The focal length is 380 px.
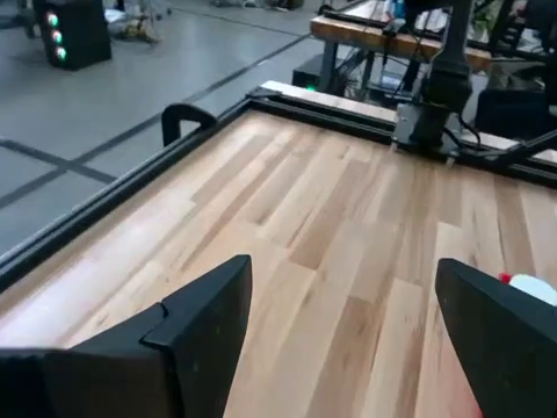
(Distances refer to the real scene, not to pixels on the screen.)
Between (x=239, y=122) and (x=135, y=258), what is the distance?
39.0cm

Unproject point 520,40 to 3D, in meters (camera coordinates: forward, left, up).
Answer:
(1.723, -1.186, 0.831)

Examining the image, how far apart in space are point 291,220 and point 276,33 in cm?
498.3

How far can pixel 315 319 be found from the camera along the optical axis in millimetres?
386

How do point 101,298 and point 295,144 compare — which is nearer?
point 101,298

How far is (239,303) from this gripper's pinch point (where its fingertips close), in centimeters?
3.4

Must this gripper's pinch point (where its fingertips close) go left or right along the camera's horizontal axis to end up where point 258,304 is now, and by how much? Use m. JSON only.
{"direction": "left", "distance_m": 0.042}

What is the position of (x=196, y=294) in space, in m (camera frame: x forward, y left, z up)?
(0.081, 0.017, -0.018)

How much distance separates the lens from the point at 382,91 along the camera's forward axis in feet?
9.485

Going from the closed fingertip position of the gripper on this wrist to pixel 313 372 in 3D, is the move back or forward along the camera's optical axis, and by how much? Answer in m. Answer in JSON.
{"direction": "forward", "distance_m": 0.232}

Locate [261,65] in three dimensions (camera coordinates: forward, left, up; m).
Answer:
(3.867, 0.163, 1.461)

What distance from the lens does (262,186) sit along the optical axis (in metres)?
0.575

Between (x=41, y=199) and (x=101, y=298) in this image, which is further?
(x=41, y=199)

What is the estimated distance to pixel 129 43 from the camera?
160.09 inches

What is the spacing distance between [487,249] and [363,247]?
0.179 m

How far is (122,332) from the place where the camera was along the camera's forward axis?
65mm

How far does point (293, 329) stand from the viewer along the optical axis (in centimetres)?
37.6

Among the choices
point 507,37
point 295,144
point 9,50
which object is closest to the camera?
point 295,144

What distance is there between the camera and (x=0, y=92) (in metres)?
2.873

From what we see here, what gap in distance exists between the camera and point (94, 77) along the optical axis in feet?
10.691

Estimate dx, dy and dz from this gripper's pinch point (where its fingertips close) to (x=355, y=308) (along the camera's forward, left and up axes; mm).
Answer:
(293, -63, -88)

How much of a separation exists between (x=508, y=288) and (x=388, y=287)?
362mm

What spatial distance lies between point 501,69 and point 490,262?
2.290m

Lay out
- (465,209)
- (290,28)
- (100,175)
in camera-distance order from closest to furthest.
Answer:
(465,209) → (100,175) → (290,28)

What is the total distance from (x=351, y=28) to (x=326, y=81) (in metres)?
0.273

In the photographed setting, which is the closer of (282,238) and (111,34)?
(282,238)

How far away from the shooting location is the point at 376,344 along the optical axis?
1.199ft
